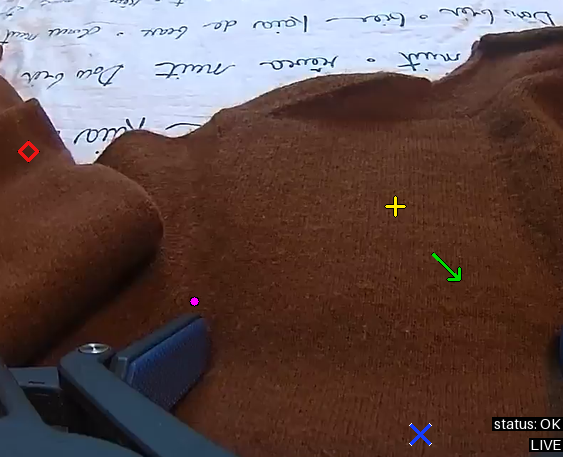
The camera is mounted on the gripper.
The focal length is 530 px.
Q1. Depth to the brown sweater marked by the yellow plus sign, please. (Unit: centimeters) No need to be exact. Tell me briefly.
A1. Estimated at 17 centimetres.

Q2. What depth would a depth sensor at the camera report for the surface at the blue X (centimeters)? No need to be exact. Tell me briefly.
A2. Approximately 12 centimetres.

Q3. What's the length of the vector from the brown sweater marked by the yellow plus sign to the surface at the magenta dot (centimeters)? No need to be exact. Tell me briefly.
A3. Roughly 7 centimetres.

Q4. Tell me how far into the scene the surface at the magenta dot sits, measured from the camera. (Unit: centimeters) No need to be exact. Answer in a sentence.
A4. That's 16 centimetres.

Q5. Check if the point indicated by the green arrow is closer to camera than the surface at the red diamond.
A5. yes

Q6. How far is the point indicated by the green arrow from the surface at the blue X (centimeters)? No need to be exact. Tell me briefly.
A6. approx 5 centimetres

